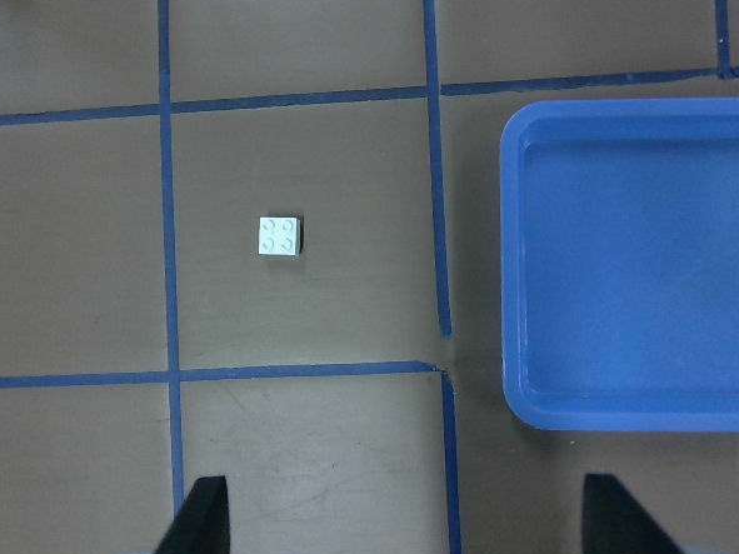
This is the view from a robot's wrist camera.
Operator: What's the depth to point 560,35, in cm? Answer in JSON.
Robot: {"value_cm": 50.1}
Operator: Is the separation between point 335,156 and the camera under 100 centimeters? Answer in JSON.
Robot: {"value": true}
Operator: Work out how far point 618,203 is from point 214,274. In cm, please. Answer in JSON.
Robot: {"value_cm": 35.7}
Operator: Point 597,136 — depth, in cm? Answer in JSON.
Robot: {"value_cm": 49.2}
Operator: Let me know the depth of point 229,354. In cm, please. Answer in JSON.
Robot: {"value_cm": 51.7}
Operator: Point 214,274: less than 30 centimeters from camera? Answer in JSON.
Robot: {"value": false}
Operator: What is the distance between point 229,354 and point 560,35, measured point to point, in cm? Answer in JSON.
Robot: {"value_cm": 40.4}
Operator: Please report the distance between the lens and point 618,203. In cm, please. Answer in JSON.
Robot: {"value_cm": 49.2}
